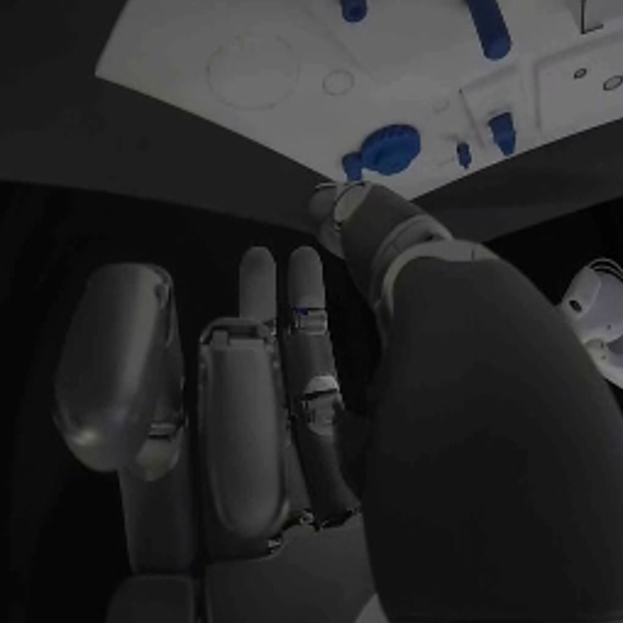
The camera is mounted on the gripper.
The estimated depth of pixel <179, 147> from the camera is 25 centimetres.
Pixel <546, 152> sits 33 centimetres from the camera.
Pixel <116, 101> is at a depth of 19 centimetres.
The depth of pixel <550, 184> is 42 centimetres.
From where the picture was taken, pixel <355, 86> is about 22 centimetres away.
